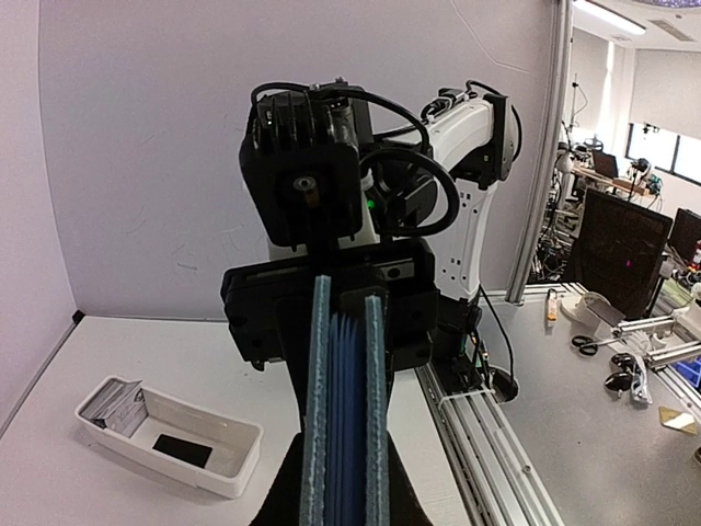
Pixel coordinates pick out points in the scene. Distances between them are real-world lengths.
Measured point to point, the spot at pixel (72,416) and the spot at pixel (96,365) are 13.3 centimeters apart.
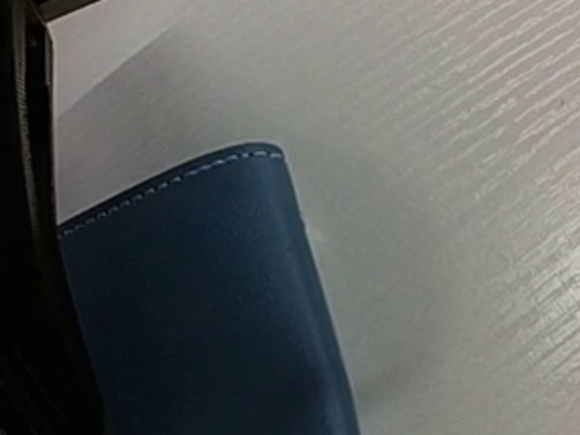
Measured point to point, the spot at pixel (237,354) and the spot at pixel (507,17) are 8.9 centimeters apart.
